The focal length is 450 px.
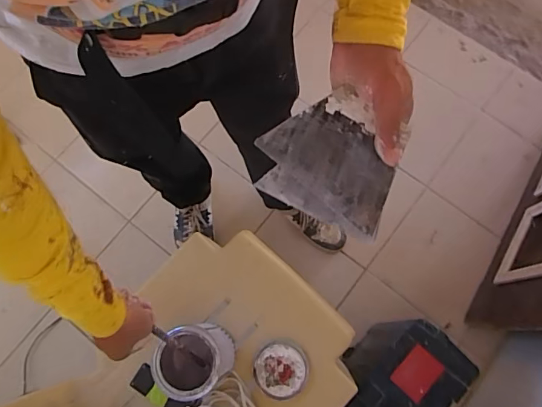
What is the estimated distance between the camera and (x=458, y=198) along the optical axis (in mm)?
1341

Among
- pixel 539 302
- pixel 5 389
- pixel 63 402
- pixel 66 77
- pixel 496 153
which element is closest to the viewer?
pixel 66 77

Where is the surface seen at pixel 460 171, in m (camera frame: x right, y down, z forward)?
(0.571, -0.096, 1.361)

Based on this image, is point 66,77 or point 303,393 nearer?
point 66,77

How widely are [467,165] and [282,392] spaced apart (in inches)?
36.92

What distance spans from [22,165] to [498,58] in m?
1.559

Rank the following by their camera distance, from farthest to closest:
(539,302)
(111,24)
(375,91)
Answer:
(539,302) → (375,91) → (111,24)

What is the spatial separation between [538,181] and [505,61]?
47.6 cm

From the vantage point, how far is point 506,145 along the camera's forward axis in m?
1.383

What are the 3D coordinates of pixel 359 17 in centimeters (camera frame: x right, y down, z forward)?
(7.8, -16.3, 39.7)

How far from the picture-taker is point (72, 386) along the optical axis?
74.0cm

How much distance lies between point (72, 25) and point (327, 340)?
627mm

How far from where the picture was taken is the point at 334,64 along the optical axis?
433 millimetres

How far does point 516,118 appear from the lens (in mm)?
1412

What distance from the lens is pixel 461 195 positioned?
1343mm

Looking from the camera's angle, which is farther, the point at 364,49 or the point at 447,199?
the point at 447,199

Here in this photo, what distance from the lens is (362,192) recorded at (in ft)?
1.360

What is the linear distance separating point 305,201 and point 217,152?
82.8 centimetres

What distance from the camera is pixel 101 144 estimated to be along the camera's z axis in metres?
0.700

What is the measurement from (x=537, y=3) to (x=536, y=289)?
1.475m

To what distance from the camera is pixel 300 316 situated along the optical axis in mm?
791

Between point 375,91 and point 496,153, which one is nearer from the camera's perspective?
point 375,91

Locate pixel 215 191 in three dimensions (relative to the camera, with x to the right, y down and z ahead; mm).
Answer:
(-155, -34, 1255)
